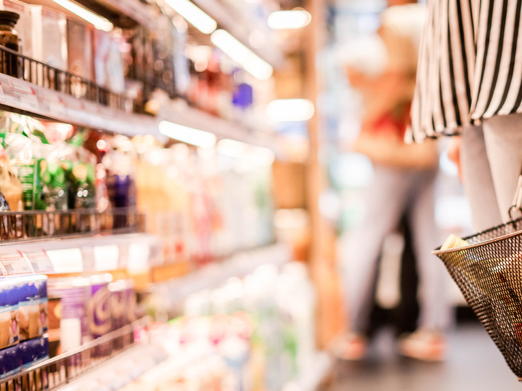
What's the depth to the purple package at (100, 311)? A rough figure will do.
150 cm
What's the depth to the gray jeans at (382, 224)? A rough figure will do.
370 cm
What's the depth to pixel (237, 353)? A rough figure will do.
210 cm
